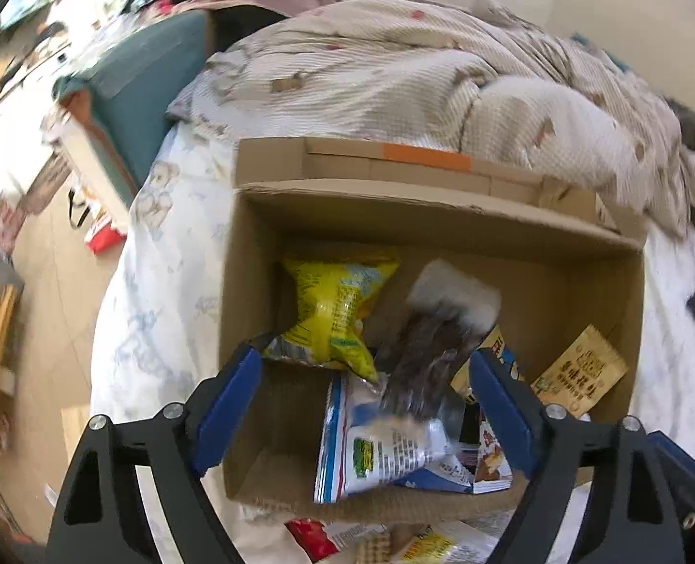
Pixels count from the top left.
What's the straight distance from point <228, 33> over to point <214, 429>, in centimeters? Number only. 85.7
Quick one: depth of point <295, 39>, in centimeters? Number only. 42.2
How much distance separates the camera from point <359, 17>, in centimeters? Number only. 38.4
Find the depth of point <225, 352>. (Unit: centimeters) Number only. 14.2
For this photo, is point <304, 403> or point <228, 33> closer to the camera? point <304, 403>
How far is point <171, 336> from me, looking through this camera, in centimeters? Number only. 26.0
